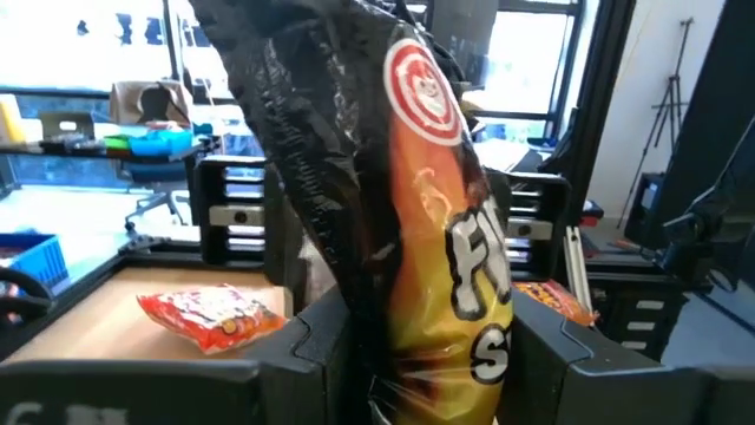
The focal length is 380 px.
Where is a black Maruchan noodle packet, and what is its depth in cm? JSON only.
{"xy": [339, 84], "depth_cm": 7.0}
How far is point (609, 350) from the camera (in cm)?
6.2
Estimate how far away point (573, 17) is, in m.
3.003
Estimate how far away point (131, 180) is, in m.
2.608
